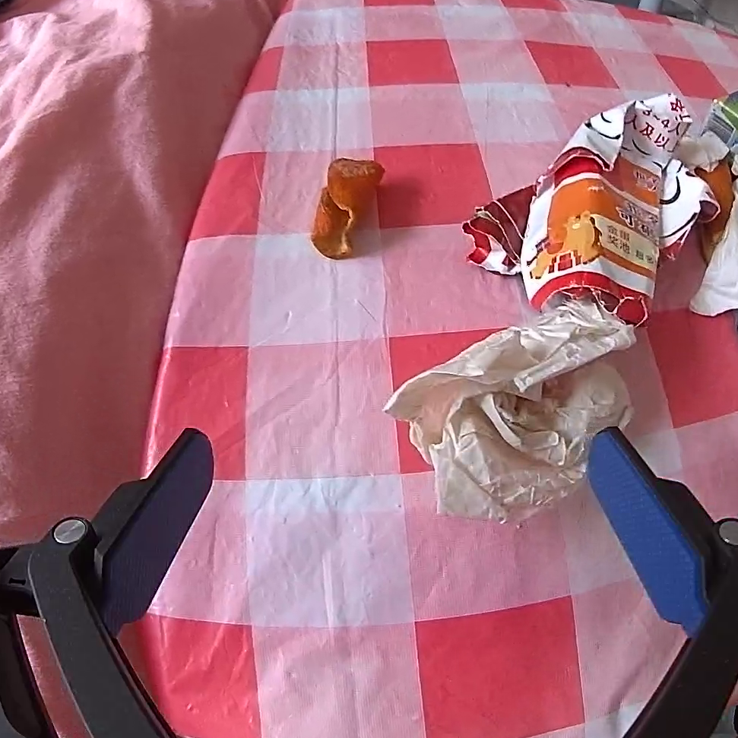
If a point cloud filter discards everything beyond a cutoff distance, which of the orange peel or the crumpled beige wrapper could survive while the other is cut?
The crumpled beige wrapper
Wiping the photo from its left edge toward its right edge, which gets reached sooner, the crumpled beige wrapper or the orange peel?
The orange peel
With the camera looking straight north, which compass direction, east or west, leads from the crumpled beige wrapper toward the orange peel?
West
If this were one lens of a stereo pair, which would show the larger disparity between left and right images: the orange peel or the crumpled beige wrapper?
The crumpled beige wrapper
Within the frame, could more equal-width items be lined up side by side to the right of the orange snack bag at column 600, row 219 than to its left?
No
